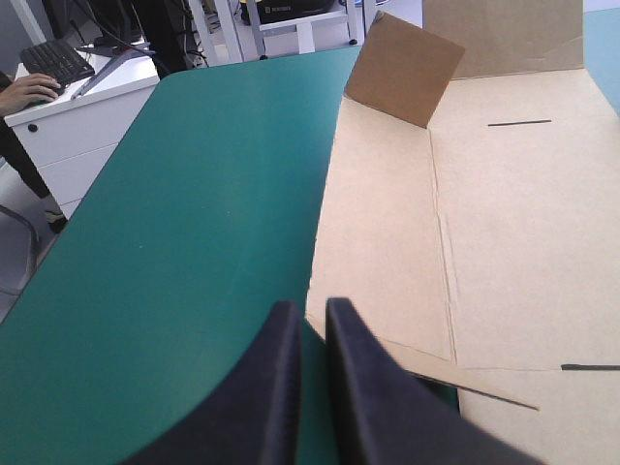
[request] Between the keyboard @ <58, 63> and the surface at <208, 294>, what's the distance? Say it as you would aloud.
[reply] One hundred three centimetres
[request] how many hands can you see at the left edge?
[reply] There's one hand visible.
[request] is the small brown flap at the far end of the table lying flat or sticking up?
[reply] Sticking up at an angle
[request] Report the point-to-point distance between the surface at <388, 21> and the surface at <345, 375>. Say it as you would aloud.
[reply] Forty centimetres
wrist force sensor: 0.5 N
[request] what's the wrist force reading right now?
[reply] The wrist force sensor reads 0.5 N.
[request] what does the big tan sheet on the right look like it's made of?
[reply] It looks like cardboard.
